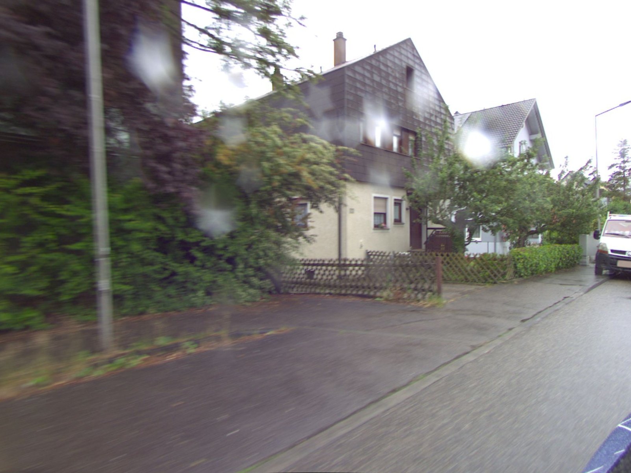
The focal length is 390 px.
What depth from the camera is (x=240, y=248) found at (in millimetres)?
7581

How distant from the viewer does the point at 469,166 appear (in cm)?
1380

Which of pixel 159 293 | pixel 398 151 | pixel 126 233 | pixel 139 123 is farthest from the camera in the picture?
pixel 398 151

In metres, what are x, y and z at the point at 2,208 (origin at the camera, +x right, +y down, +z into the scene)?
(-4.50, -0.39, 5.64)

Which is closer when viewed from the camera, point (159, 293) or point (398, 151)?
point (159, 293)

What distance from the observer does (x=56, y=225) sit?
5472 mm

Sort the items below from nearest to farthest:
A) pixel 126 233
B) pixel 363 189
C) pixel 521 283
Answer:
pixel 126 233 → pixel 521 283 → pixel 363 189

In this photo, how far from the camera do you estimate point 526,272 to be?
11797 millimetres

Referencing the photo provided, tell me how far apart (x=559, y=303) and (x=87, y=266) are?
884 centimetres

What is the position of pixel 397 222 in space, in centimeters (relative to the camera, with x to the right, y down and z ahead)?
(332, -56, 1586)

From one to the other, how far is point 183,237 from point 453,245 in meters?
9.77

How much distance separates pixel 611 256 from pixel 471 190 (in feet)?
18.5

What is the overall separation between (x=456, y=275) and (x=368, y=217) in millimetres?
3637

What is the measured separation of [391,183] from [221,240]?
374 inches

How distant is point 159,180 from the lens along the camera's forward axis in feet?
18.5

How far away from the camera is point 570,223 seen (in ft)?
59.4

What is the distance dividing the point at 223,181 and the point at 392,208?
9.16 metres

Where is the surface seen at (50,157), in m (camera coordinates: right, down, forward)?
(-3.94, -1.13, 5.83)

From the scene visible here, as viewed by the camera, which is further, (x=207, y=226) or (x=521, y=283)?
(x=521, y=283)

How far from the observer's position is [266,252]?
8378 millimetres

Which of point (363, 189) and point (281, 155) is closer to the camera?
point (281, 155)

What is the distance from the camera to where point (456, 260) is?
540 inches

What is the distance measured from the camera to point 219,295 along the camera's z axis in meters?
7.37
